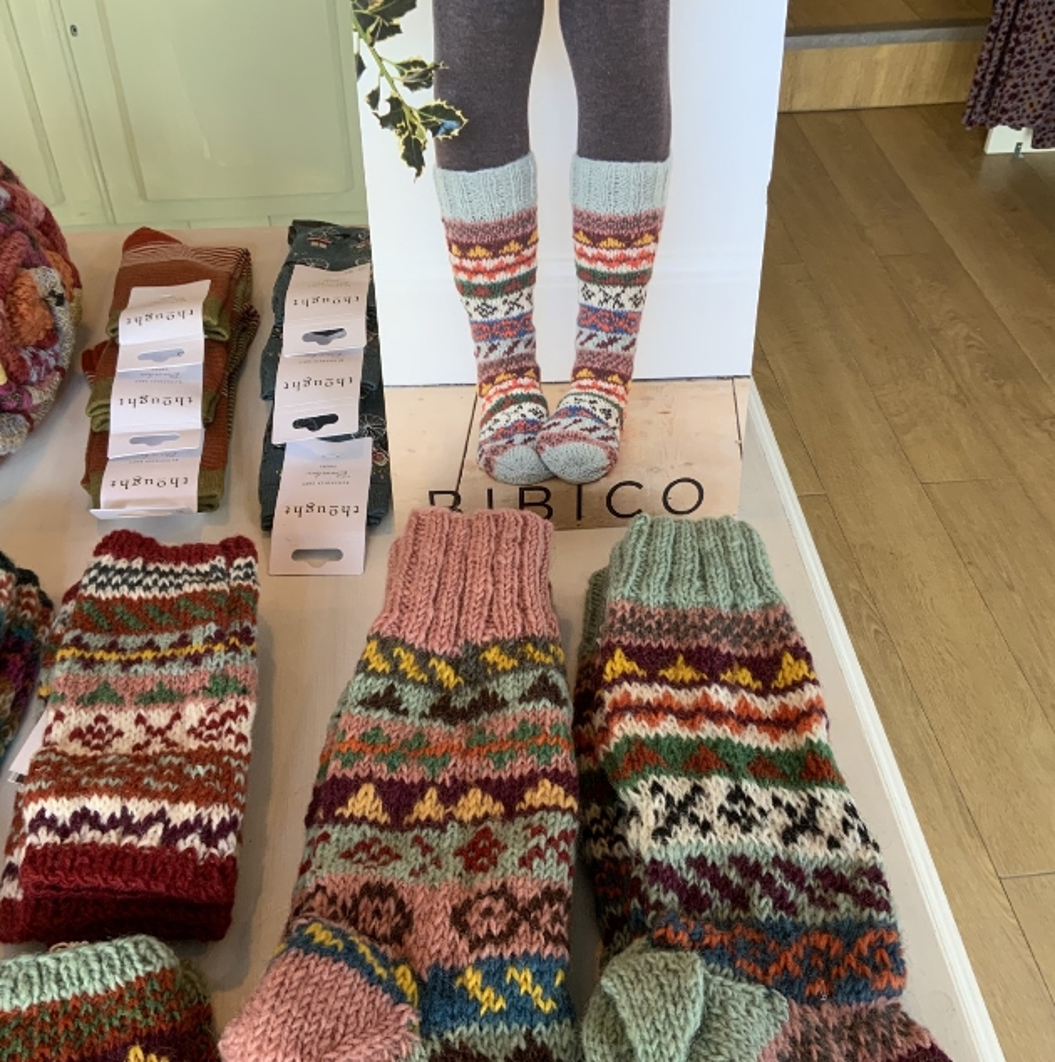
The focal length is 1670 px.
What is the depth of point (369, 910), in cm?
82.6
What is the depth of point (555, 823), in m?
0.844
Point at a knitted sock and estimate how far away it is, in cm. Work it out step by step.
Pixel: (727, 823)
Edge pixels: (657, 521), (777, 1059)
Size in pixels = √((777 − 657)² + (1059 − 521)²) = 551 px
Real size ≈ 28.0 cm
Depth = focal length × real size / size in pixels = 1670 × 28.0 / 551 = 84.9 cm
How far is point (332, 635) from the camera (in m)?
1.023
